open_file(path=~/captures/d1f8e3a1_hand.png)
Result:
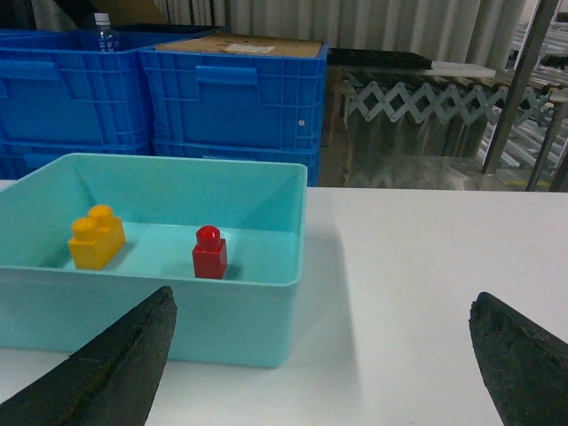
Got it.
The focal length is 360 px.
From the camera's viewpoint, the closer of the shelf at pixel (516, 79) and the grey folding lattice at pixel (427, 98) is the shelf.
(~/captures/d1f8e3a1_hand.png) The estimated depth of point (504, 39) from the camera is 184.9 centimeters.
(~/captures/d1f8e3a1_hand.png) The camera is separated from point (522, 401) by 8.0 centimeters.
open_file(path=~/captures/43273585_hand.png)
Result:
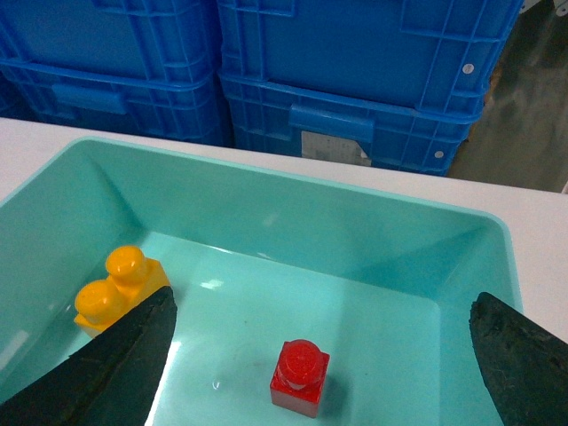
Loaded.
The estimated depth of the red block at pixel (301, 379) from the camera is 20.1 centimeters.
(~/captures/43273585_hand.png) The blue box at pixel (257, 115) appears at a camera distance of 47.2 centimeters.
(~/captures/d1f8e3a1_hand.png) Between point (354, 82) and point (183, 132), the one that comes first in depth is point (183, 132).
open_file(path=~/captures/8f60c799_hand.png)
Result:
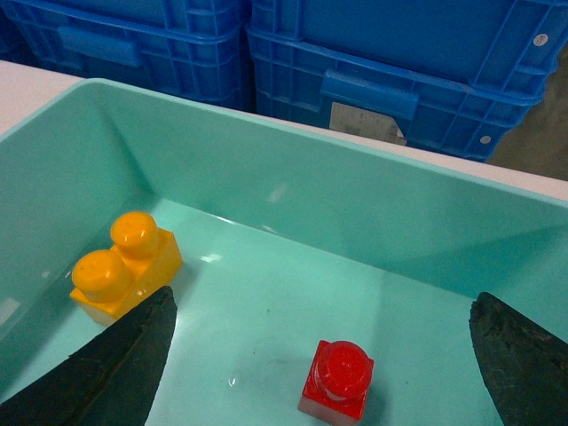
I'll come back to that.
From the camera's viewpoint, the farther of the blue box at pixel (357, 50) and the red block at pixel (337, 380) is the blue box.
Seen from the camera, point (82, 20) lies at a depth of 41.1 centimeters.
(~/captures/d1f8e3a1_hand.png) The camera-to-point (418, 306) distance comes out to 37.9 centimeters.
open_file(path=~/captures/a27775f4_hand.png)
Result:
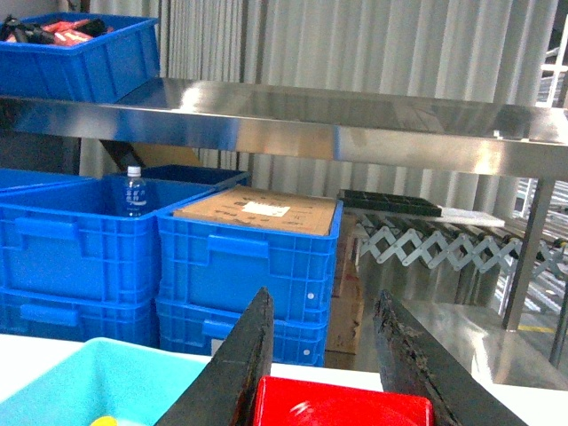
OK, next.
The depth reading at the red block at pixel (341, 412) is 6.8 centimeters.
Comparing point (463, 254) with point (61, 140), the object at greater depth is point (463, 254).
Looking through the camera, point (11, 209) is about 60.0 centimeters away.
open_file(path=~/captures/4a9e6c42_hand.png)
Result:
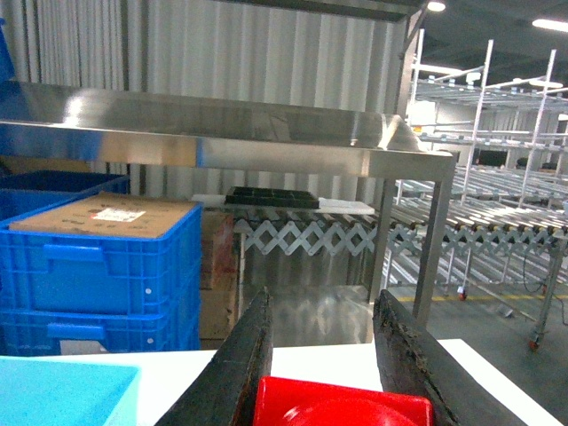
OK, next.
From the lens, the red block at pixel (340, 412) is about 6.1 centimeters away.
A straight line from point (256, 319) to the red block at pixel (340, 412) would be 2.9 centimeters long.
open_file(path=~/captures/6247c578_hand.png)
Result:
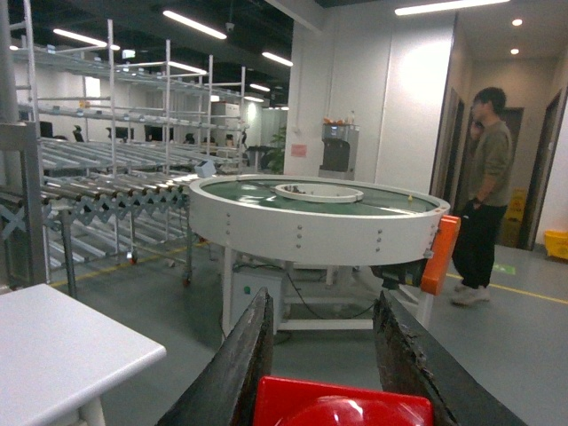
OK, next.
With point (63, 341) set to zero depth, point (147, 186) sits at 165.7 centimeters.
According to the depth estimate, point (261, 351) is 7.5 centimeters from the camera.
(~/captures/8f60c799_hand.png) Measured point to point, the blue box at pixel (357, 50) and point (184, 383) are 34.3 centimeters apart.
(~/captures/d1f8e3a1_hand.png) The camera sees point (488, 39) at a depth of 184.7 centimeters.
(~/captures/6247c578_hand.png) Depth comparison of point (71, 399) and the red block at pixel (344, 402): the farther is point (71, 399).
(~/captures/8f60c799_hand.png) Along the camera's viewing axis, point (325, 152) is 21.0 centimeters out.
